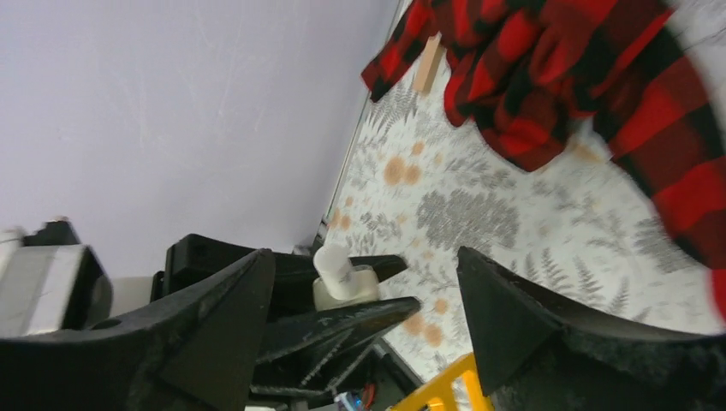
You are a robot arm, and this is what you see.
Can you tell if the capped bottle @ x=342, y=278 is more than 100mm away from the camera? Return a boolean.
true
which of the spot at pixel x=116, y=193 and the spot at pixel x=512, y=84 does the camera see from farther away
the spot at pixel x=116, y=193
Estimate the camera's range to the spot at pixel x=337, y=276. I need it in mm.
173mm
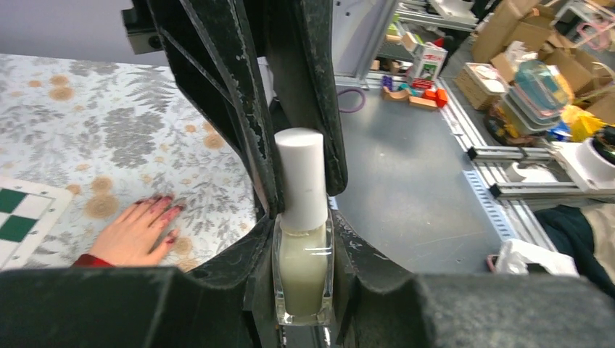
Can you tell if the spot at pixel x=43, y=59 is more than 320mm away from the camera? Return a boolean.
true
which of the spot at pixel x=350, y=266 and the spot at pixel x=249, y=219 does the camera see from farther away
the spot at pixel x=249, y=219
Estimate the camera's range to the small pale nail-polish bottle @ x=303, y=272. I need it in mm.
100mm
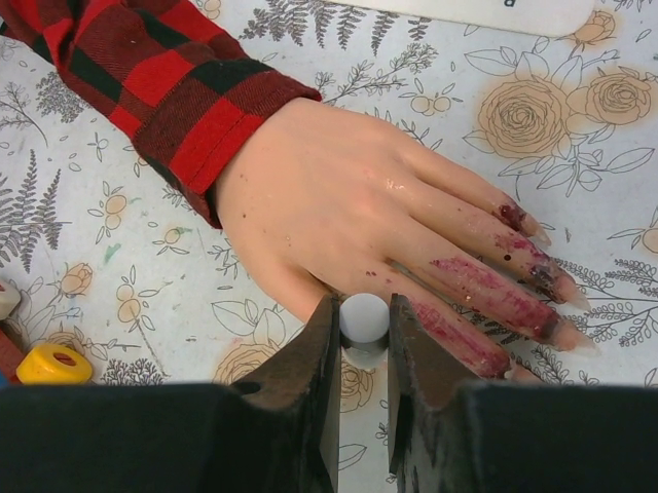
Can you tell if the small white brush cap @ x=363, y=317 is more than 50mm away from the camera? Return a boolean.
true
which of the nails @ x=573, y=297 and the spot at pixel x=555, y=47 does the camera see from farther away
the spot at pixel x=555, y=47
Estimate the camera's range to the spot at pixel x=491, y=30. I need it in mm.
214mm
